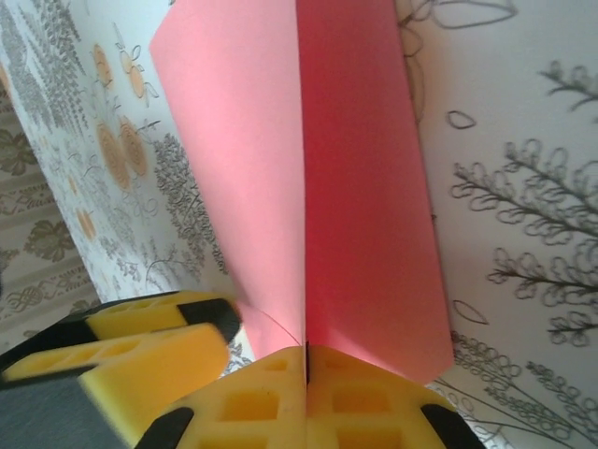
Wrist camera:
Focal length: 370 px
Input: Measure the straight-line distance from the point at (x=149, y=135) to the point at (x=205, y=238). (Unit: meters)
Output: Approx. 0.052 meters.
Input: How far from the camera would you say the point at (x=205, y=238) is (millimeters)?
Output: Approx. 155 millimeters.
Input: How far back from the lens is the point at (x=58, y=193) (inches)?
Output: Approx. 17.3 inches.
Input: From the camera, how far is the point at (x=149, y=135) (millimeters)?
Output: Approx. 158 millimeters.
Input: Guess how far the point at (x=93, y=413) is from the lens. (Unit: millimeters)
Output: Approx. 95 millimeters.
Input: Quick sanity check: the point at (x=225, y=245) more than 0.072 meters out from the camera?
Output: Yep.
